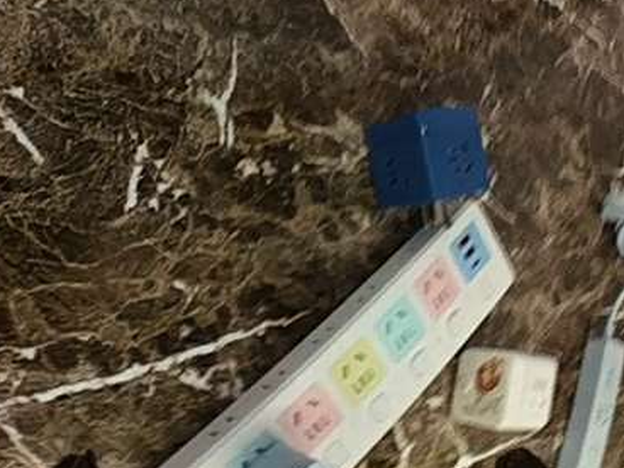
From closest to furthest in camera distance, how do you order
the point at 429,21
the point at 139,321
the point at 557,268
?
1. the point at 139,321
2. the point at 429,21
3. the point at 557,268

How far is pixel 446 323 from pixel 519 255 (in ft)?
0.45

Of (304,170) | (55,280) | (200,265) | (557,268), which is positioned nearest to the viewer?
(55,280)

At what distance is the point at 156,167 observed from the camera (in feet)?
1.06

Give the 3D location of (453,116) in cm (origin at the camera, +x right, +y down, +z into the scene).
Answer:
(9.3, -7.6, 36.9)

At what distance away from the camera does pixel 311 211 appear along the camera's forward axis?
376 mm

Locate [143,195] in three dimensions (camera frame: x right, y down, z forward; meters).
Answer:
(-0.095, -0.021, 0.317)

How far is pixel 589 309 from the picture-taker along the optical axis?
0.55 m

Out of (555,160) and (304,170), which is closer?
(304,170)

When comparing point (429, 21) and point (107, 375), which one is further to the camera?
point (429, 21)

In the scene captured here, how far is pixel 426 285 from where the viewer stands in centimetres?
38.5

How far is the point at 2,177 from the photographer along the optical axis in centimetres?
27.5

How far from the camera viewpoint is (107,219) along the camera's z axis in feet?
1.00

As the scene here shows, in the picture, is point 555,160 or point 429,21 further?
point 555,160

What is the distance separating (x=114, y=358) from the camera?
303 millimetres

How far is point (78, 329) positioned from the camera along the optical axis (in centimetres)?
29.3

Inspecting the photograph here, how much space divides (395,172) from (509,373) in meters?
0.17

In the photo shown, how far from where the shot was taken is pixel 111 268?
1.000 feet

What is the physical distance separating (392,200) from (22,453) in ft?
0.91

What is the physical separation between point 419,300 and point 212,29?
220mm

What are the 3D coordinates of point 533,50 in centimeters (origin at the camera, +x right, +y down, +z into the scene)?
(22.0, -17.7, 52.6)

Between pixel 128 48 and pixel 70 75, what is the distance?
39mm

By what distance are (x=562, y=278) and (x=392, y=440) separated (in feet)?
0.79
